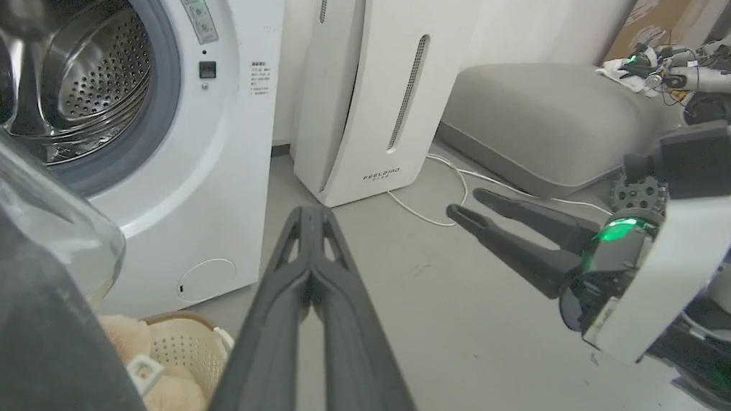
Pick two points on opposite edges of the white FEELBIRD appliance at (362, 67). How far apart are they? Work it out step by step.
True span ≈ 39.5 cm
Opposite edges: (307, 58), (453, 83)
Apparent span = √((453 - 307)² + (83 - 58)²) = 148 px
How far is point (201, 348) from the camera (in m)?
0.52
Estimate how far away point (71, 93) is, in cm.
67.6
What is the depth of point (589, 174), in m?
1.23
